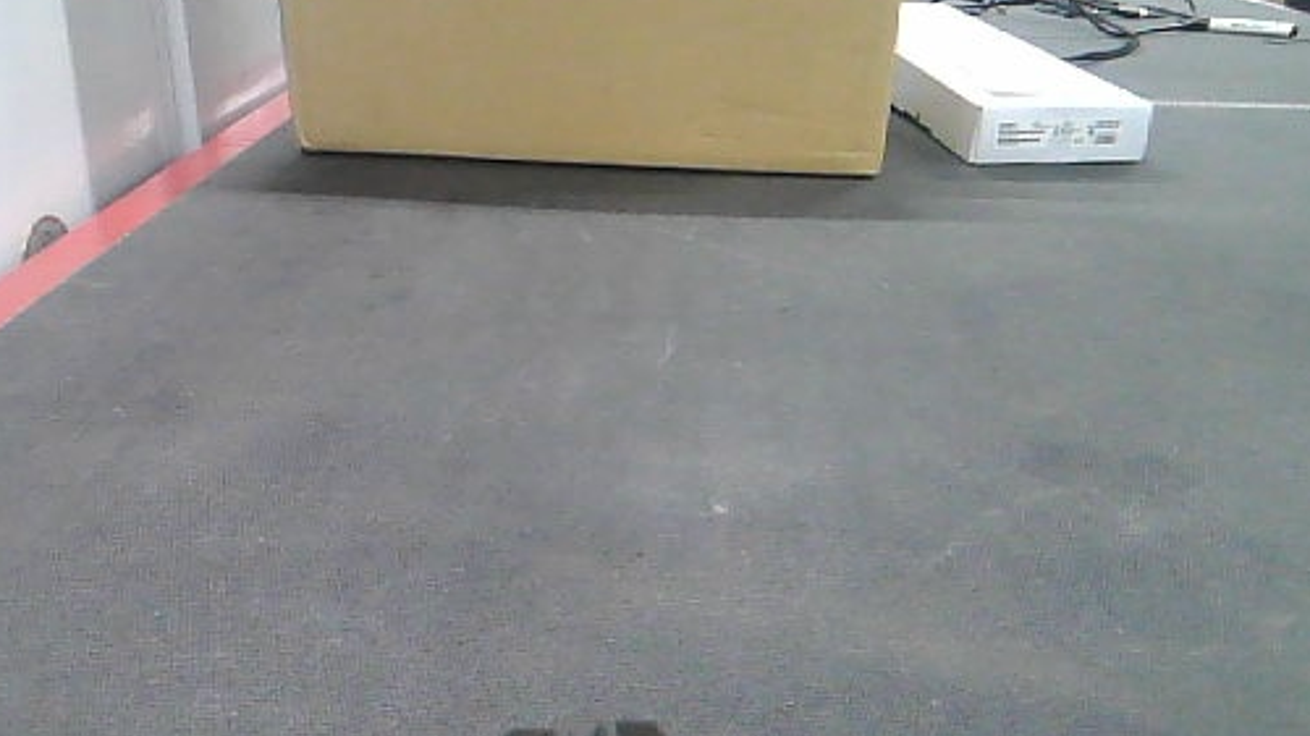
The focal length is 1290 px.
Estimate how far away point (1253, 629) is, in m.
0.44
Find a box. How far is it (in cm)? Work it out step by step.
Location: (593, 37)
Edges: (286, 48), (894, 48)
Apparent span = 894 - 286 = 608 px
True span ≈ 45.0 cm
Distance = focal length · true span / apparent span = 1290 · 45.0 / 608 = 95.5 cm
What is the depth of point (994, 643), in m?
0.43
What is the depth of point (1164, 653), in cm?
42.4
